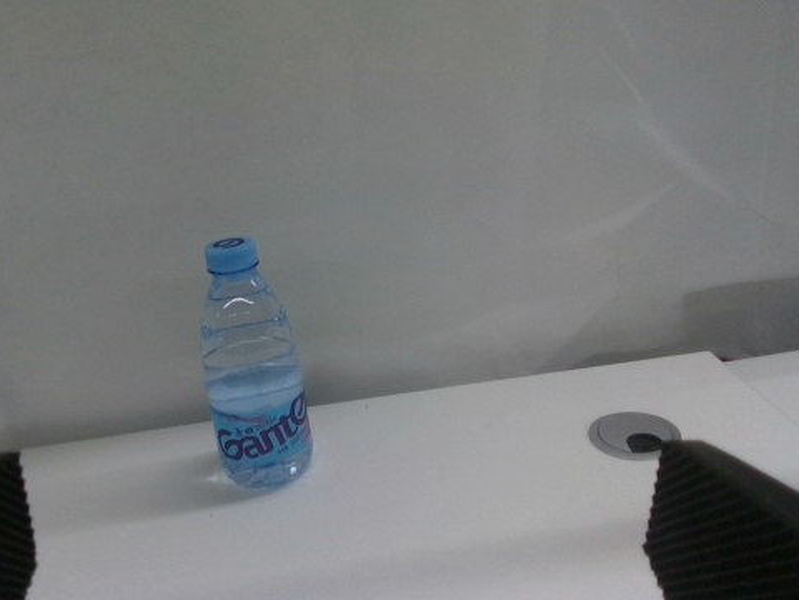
Q: Which is nearer the fingertip pads, the bottle located at (255, 389) or the round grey grommet located at (628, 434)?
A: the bottle
